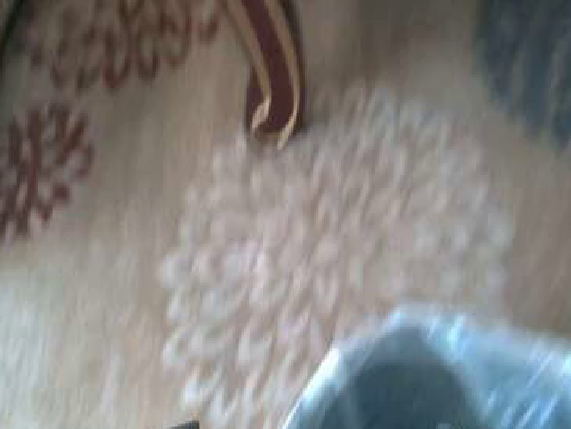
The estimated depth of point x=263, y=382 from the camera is 0.61 meters.
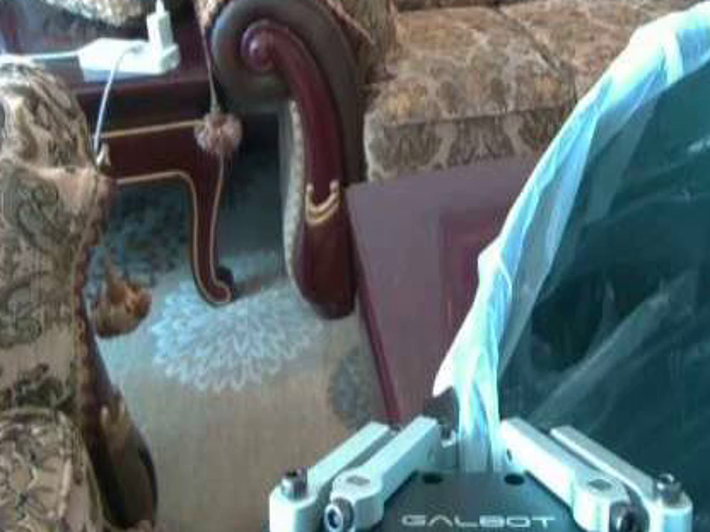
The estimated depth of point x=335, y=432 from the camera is 1.26 meters.
